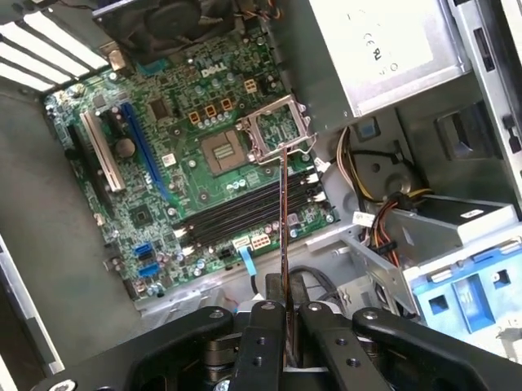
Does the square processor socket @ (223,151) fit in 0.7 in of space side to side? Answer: No.
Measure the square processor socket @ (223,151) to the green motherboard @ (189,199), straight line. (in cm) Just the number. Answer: 6.4
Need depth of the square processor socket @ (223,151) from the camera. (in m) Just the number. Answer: 0.345
